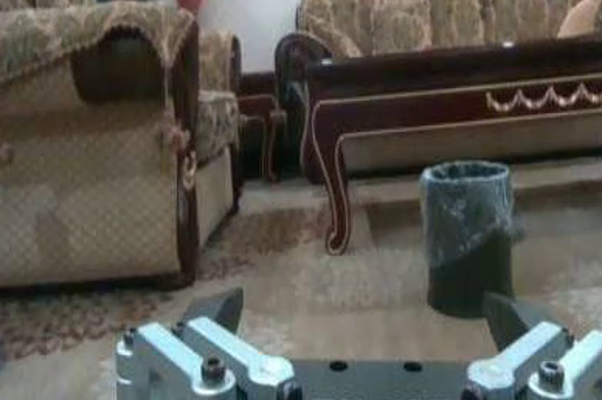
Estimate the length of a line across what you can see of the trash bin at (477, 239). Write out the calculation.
Actual size ≈ 20.9 cm
Opposite edges: (424, 239), (511, 239)
Size in pixels = 511 − 424 = 87 px
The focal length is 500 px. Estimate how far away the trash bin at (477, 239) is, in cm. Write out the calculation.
Distance = focal length × actual size / size in pixels = 500 × 20.9 / 87 = 120.1 cm
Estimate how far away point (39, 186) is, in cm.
152.0
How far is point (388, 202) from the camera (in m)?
2.349
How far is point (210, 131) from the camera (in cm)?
176.1
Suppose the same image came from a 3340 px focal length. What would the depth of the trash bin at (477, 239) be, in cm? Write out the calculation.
Distance = focal length × actual size / size in pixels = 3340 × 20.9 / 87 = 802.4 cm
